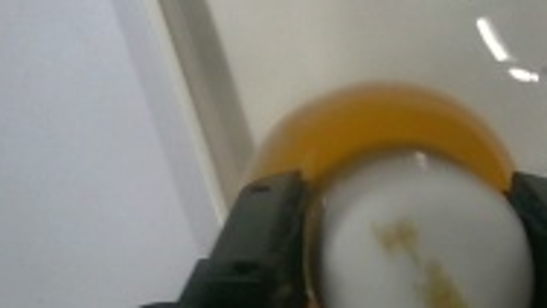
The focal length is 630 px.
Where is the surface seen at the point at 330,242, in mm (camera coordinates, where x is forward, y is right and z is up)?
(88, 8, -13)

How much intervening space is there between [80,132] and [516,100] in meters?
0.169

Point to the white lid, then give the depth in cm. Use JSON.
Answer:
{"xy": [426, 271], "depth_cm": 8.5}

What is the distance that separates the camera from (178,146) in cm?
25.0

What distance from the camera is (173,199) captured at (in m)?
0.251

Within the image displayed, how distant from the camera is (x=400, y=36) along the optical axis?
0.242 m

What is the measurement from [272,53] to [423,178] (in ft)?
0.539

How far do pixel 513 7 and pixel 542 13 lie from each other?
0.012 meters

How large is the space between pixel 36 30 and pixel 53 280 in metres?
0.096

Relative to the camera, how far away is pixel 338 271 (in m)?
0.087

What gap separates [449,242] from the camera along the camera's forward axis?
85 mm

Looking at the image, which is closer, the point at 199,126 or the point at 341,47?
the point at 199,126

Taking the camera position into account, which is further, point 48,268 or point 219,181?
point 48,268

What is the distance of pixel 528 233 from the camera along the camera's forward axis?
0.090 meters

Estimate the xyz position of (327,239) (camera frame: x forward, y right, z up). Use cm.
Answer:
(8.8, 0.8, -1.2)

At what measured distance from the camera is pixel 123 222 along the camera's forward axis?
25.2cm

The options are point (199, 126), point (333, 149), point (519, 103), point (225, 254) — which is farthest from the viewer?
point (519, 103)

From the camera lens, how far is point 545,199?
93 millimetres
